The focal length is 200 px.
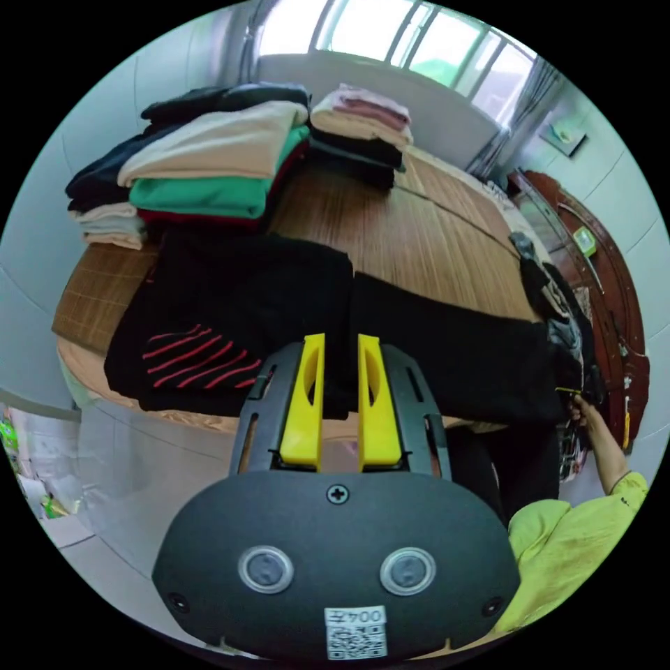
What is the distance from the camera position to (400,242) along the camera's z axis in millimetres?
502

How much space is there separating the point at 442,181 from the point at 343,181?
77.4 centimetres

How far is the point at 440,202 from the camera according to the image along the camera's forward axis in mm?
701

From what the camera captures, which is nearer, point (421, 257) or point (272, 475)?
point (272, 475)

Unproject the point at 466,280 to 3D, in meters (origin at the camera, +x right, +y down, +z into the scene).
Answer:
(0.401, -0.196, 0.531)

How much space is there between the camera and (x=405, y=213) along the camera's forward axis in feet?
1.867

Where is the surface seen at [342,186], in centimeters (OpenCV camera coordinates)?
(1.0, -52.1, 54.2)

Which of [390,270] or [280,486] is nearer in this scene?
[280,486]

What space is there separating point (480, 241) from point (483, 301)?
389 millimetres

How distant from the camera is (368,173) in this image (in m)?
0.597

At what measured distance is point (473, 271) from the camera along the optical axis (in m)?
0.566

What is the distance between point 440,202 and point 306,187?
24.04 inches

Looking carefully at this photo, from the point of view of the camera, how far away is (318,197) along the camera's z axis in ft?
1.609

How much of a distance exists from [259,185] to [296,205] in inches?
8.38

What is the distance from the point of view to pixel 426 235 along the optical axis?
21.80 inches

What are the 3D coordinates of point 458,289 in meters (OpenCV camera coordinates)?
(0.348, -0.157, 0.503)

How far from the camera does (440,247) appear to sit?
55.2 cm

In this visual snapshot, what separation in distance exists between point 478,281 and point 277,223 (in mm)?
641

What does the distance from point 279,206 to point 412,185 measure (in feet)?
2.124

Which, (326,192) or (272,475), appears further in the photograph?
(326,192)

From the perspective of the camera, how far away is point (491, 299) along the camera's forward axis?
54.5 centimetres
